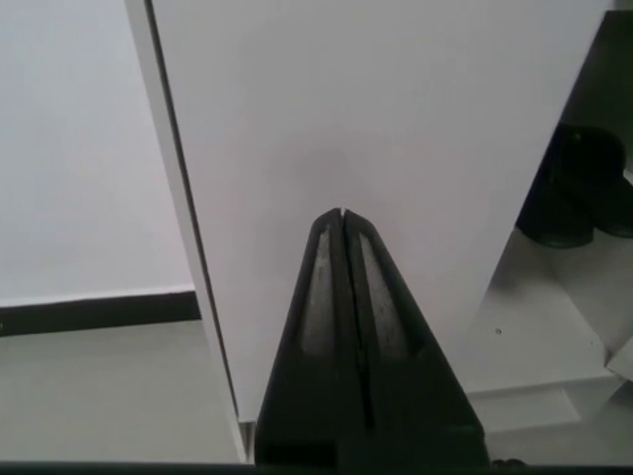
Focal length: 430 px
1. Which is nearer to us in this shot, the spot at (347,107) or the spot at (195,376)?
spot at (347,107)
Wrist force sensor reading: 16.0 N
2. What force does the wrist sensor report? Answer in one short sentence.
The wrist sensor reports a force of 16.0 N.
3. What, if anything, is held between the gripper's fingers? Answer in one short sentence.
The gripper isn't holding anything.
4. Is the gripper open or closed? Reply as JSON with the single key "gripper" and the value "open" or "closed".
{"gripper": "closed"}
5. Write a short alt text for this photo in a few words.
Dark robot gripper facing a plain white panel
